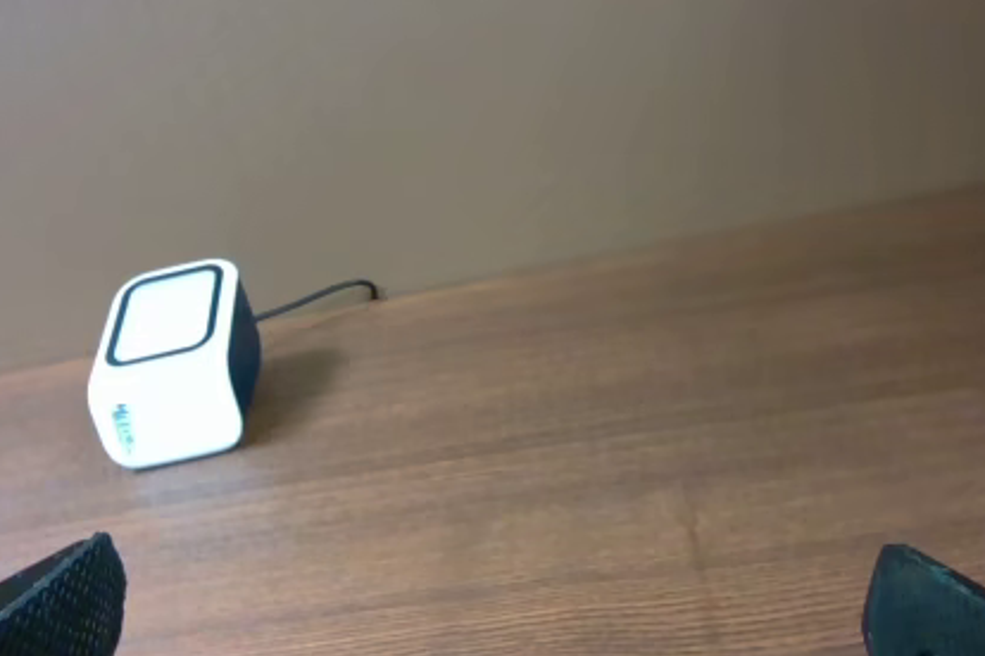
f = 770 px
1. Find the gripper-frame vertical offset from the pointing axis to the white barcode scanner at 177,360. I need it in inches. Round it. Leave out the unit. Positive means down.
6
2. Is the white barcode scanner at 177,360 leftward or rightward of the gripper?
left
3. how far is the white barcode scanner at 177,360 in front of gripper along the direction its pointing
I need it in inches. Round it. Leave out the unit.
13
